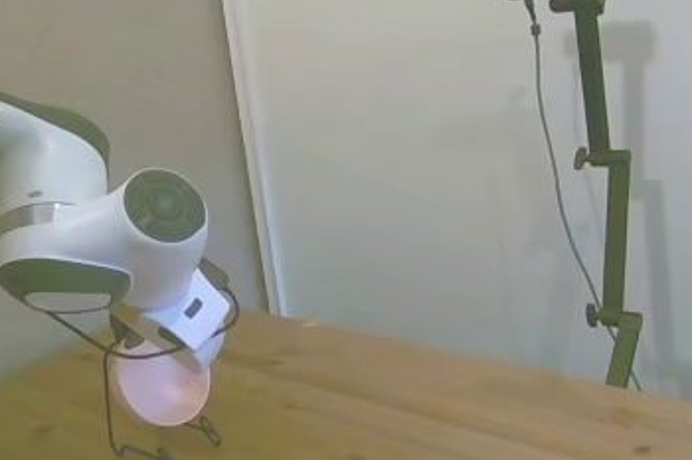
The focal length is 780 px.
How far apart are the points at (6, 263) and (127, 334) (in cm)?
26.7
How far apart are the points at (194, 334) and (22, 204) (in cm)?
20.9
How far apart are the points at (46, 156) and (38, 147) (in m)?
0.012
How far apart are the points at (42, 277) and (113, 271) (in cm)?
5.6
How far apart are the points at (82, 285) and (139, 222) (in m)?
0.073
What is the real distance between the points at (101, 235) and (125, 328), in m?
0.262
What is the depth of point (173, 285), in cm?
68.8
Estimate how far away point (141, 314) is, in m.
0.732
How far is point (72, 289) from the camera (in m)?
0.633
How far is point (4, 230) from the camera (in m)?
0.639
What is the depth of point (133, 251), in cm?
63.2
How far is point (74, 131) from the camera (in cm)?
68.5
